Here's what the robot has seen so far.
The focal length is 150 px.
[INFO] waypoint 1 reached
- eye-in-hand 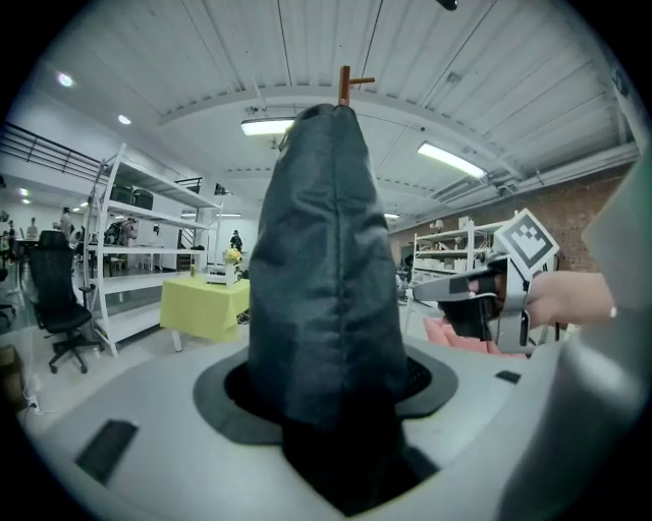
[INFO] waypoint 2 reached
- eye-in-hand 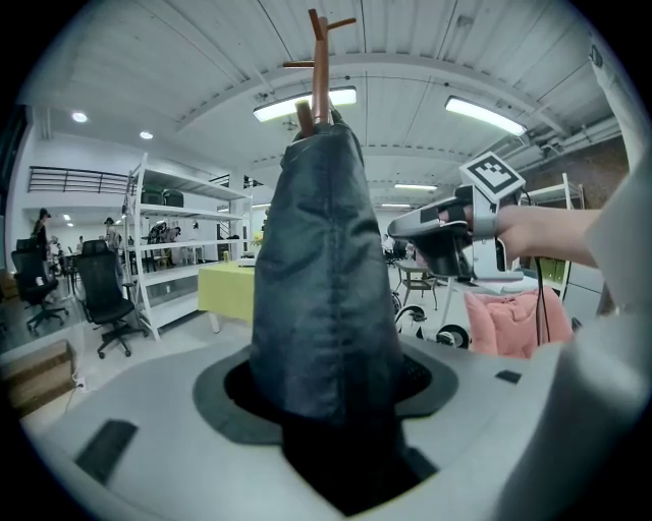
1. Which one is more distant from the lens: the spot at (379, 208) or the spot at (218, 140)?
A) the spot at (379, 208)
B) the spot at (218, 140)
A
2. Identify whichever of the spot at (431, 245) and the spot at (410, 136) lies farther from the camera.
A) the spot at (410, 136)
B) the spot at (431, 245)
A
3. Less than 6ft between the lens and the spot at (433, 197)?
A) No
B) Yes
A
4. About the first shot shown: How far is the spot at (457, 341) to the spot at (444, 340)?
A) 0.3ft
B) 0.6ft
A
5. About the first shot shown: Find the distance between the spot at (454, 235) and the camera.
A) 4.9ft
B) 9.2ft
B
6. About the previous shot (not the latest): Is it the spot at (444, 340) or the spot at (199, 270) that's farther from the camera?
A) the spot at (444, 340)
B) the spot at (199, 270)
B
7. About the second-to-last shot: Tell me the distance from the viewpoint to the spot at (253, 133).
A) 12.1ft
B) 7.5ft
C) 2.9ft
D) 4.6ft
D
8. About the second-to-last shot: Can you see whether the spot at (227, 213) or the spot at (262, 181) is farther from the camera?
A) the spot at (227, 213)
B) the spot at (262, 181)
A
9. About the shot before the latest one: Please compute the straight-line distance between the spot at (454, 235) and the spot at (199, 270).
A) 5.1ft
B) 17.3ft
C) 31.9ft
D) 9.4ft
B
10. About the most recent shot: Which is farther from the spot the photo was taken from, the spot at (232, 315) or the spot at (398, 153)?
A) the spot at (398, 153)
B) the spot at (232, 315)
A
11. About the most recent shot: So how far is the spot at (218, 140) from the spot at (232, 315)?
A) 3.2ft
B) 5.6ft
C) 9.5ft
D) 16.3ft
C
